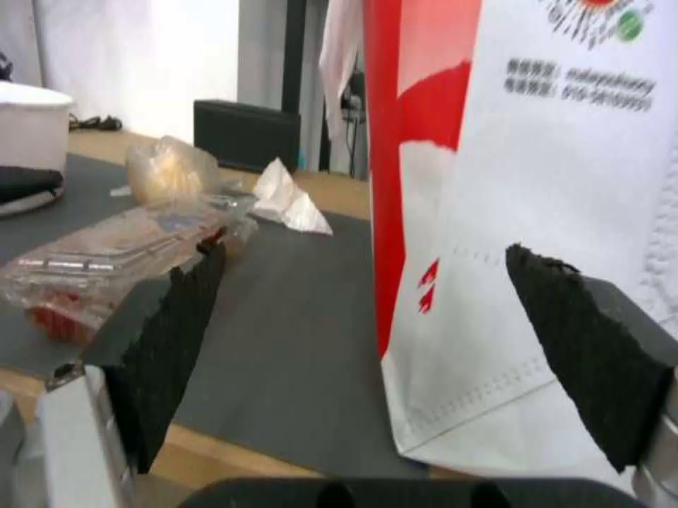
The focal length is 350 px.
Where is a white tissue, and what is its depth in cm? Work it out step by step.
Pixel: (283, 203)
Edges: (274, 220), (307, 194)
Apparent span = sqrt((307 - 274)^2 + (220 - 194)^2) = 42 px
Actual span: about 5.6 cm
Depth = focal length * actual span / apparent span = 350 * 5.6 / 42 = 46.7 cm
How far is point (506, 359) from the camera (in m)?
0.175
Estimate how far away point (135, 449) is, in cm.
7.6
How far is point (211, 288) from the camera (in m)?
0.113
